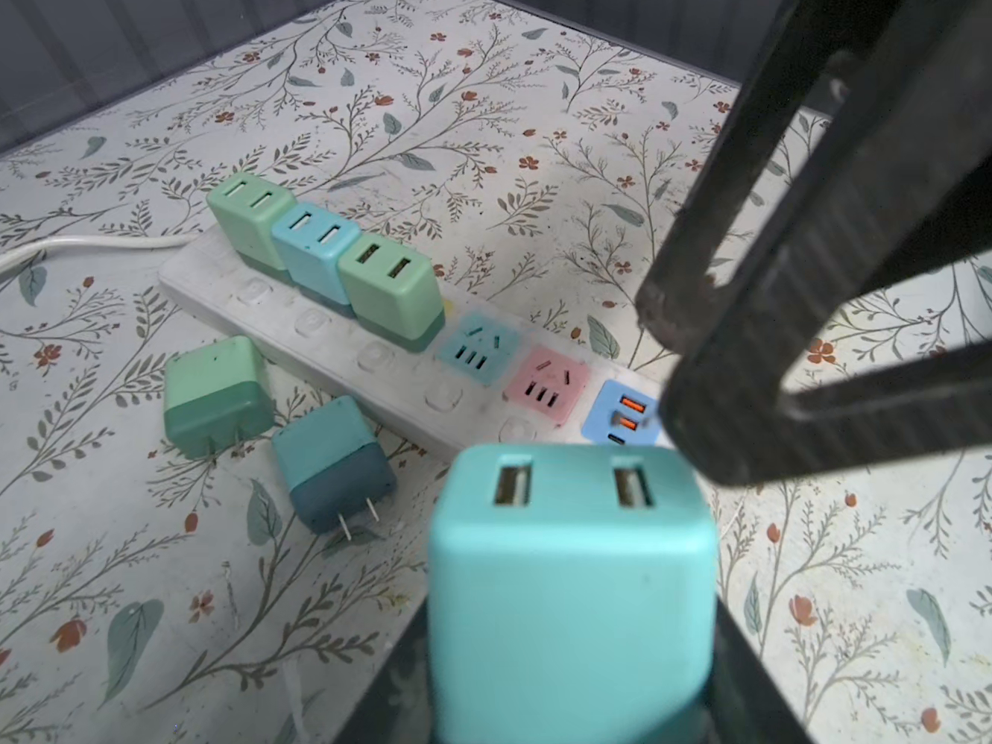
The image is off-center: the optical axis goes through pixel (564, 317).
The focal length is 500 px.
Find the white power strip in the camera frame (x right, y down, z forward) and report its coordinates in m.
=> (-0.057, 0.041, 0.242)
Tell me the coordinates of the free pink socket in the camera's frame of reference, where the axes are x right, y down, z forward, in m.
=> (-0.009, 0.029, 0.255)
